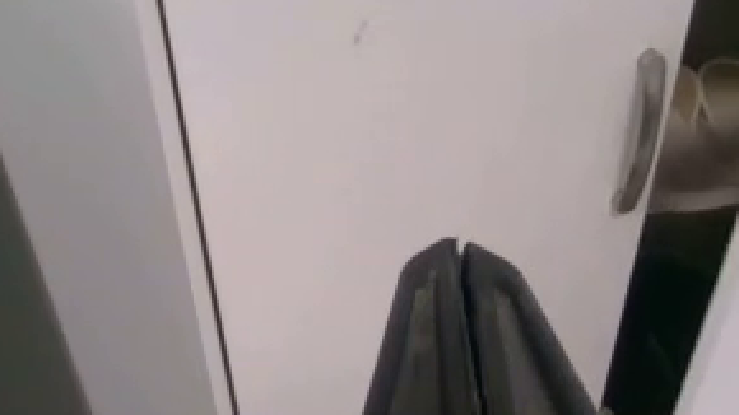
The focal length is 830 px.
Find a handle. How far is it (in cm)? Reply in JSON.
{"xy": [653, 64], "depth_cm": 43.0}
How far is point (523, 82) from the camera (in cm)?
43.0
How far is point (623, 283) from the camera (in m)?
0.526
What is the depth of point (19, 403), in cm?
69.0
